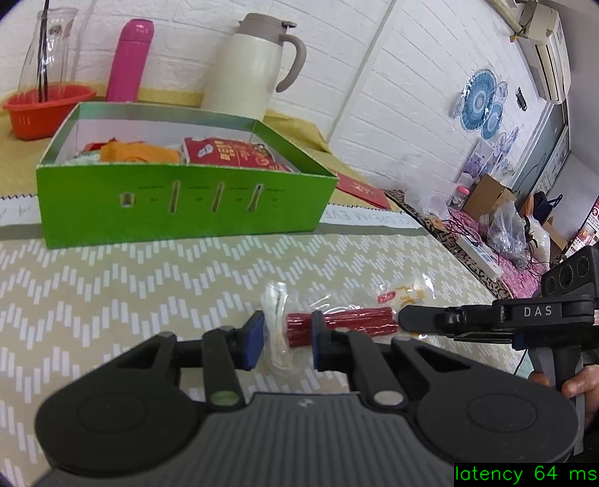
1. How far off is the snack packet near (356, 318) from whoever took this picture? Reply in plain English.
17.8 centimeters, roughly.
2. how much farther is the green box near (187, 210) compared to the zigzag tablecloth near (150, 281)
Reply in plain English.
Roughly 3.1 centimeters farther from the camera.
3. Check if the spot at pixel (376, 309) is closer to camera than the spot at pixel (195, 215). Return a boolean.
true
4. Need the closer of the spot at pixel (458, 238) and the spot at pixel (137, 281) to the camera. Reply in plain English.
The spot at pixel (137, 281) is nearer.
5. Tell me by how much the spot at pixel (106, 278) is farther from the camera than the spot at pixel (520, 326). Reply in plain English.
By about 2.6 centimeters.
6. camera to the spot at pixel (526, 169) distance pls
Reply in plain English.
Roughly 176.8 centimeters from the viewpoint.
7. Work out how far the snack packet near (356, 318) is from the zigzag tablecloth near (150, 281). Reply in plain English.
Looks like 14.6 centimeters.
